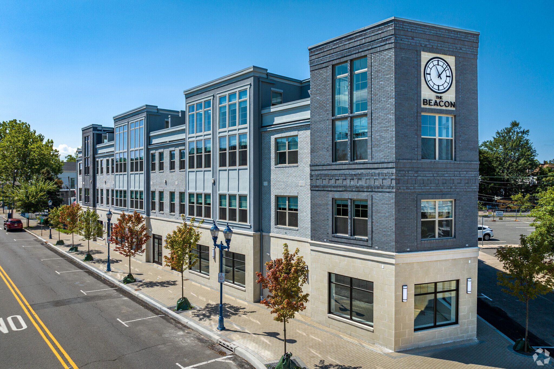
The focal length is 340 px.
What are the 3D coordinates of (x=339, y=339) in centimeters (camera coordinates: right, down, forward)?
(287, 710, 1539)

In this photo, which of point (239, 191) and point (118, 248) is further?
point (118, 248)

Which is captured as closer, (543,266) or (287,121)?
(543,266)

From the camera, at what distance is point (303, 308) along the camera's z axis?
42.5ft

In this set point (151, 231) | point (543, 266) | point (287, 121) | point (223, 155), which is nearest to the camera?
point (543, 266)

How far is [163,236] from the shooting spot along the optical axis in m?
29.7

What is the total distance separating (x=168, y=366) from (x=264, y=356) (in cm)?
373

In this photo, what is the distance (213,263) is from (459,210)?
15818mm

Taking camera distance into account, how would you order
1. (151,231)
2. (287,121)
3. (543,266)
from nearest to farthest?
(543,266), (287,121), (151,231)

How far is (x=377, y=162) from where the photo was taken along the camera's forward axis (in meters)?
14.8

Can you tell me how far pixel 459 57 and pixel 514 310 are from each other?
49.1ft

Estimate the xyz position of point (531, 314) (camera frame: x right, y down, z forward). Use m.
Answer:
(14.49, 7.44, 19.20)

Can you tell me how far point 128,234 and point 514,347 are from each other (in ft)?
80.1

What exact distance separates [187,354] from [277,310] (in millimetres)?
4523

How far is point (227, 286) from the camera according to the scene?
22.3 metres

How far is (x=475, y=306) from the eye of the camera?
15453mm

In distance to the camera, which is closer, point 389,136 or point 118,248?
point 389,136

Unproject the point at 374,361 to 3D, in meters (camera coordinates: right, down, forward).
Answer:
(3.84, 6.98, 13.26)

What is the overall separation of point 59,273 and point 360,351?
81.5ft

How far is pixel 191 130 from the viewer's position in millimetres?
26125

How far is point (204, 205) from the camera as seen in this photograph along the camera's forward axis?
25.1 metres

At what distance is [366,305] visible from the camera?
15.2 metres

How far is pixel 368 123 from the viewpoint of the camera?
49.8ft
